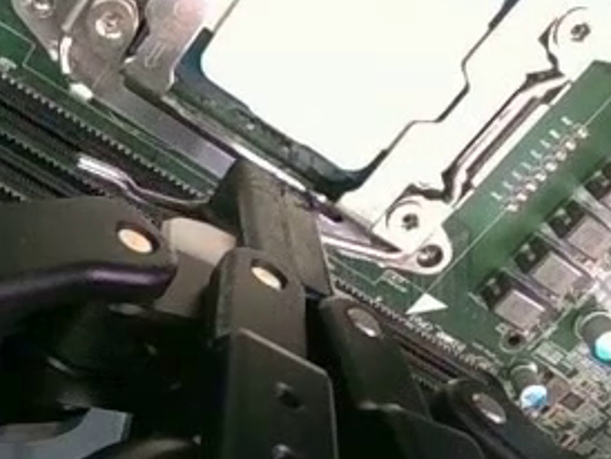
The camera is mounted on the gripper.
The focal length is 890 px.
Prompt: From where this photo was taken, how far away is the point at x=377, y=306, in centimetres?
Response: 20 centimetres

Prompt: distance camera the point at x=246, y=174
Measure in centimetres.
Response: 15 centimetres

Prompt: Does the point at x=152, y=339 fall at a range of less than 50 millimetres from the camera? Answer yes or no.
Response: No

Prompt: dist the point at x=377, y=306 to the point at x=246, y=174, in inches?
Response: 2 inches

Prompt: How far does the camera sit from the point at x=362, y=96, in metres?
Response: 0.17 metres

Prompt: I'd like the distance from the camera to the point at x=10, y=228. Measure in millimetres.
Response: 99 millimetres

